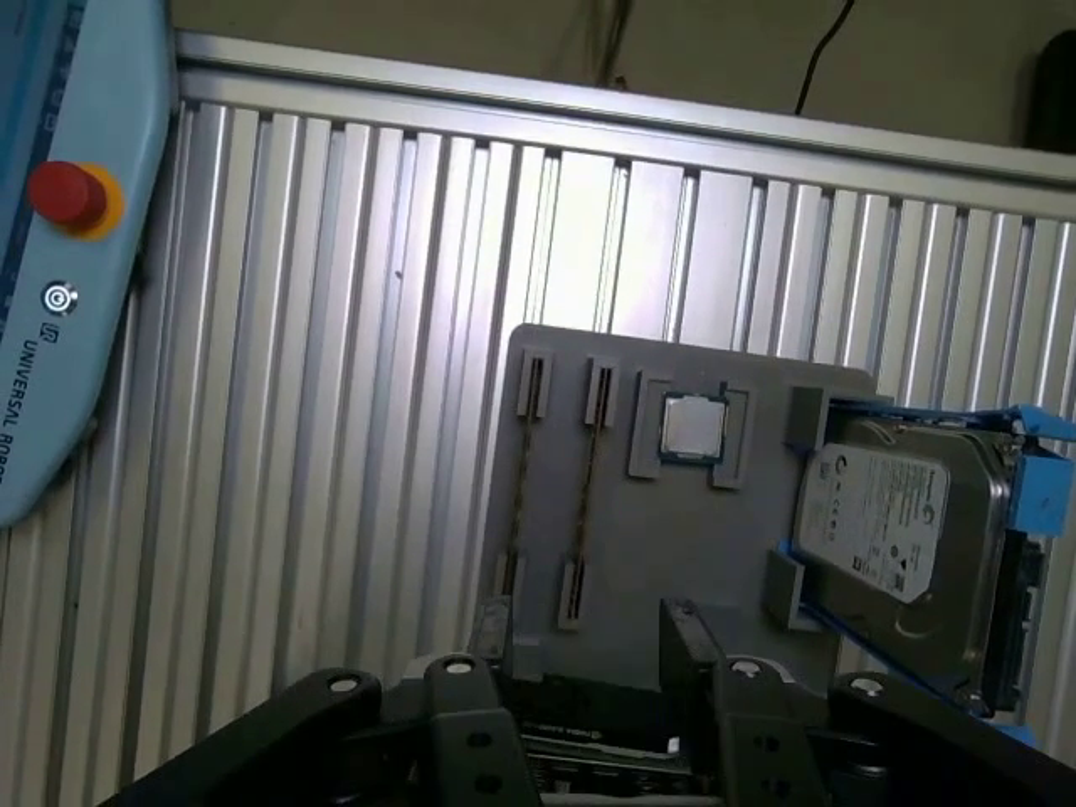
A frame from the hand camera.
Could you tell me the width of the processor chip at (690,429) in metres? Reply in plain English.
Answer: The width across the processor chip at (690,429) works out to 0.033m.
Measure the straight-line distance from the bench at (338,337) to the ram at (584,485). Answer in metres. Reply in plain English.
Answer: The distance separating the bench at (338,337) and the ram at (584,485) is roughly 0.159m.
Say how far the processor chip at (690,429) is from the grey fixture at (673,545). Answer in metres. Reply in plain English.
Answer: The Euclidean distance from the processor chip at (690,429) to the grey fixture at (673,545) measures 0.067m.
